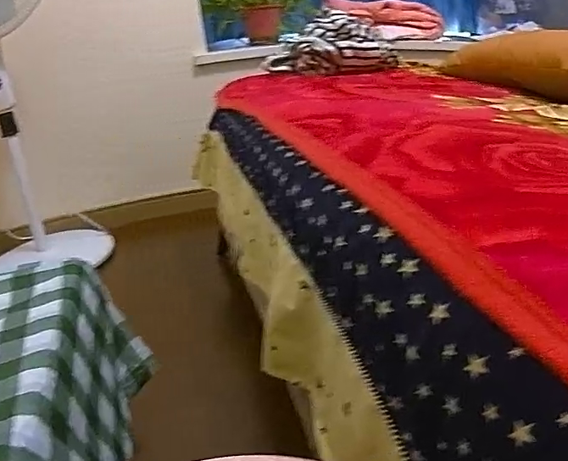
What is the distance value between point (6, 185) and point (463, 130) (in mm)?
1427

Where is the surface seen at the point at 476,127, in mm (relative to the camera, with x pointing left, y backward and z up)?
(-175, -448, 100)

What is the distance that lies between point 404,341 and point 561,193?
137mm

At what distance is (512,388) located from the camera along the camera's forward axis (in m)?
0.194

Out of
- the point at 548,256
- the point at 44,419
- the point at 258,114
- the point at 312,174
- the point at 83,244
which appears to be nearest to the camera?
the point at 548,256

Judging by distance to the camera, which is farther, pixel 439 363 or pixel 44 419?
pixel 44 419

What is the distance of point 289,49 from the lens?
95.8 centimetres

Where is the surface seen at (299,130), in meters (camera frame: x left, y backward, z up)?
(-0.018, -0.537, 0.104)

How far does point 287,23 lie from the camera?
1876 mm

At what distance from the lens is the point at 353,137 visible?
0.462 m

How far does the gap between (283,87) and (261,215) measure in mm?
271

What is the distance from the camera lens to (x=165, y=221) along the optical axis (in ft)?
5.416

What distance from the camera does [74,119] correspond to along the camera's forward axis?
144.5 cm

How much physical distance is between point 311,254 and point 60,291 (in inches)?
10.03

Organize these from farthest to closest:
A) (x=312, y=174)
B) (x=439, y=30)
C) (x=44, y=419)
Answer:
(x=439, y=30) > (x=312, y=174) > (x=44, y=419)

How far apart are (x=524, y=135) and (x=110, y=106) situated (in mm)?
1294

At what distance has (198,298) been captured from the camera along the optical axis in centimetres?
120.2

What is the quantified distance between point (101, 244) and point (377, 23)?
1142 millimetres

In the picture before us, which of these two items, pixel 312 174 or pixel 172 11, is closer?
pixel 312 174

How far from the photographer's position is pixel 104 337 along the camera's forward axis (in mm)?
532

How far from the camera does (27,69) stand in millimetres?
1344

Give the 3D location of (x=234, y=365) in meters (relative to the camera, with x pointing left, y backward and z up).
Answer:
(0.093, -0.965, -0.256)

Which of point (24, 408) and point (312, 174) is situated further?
point (312, 174)
